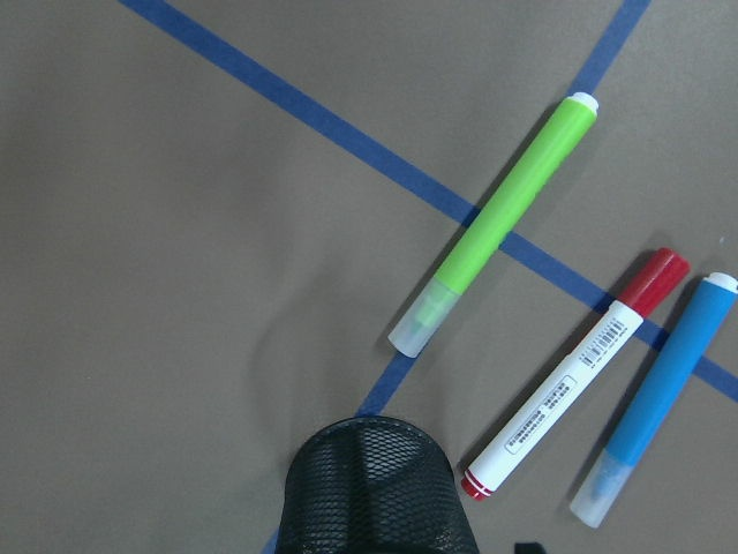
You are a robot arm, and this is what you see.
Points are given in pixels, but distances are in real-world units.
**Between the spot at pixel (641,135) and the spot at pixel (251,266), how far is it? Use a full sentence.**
Taking depth into account, the spot at pixel (251,266) and the spot at pixel (641,135) are 7.1 inches apart.

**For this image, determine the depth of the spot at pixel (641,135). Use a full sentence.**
The spot at pixel (641,135) is at a depth of 9.2 inches.

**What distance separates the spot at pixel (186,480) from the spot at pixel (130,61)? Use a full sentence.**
From the spot at pixel (186,480) to the spot at pixel (130,61) it is 7.5 inches.

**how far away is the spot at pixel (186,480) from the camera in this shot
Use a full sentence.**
Relative to the camera, the spot at pixel (186,480) sits at a depth of 10.1 inches.

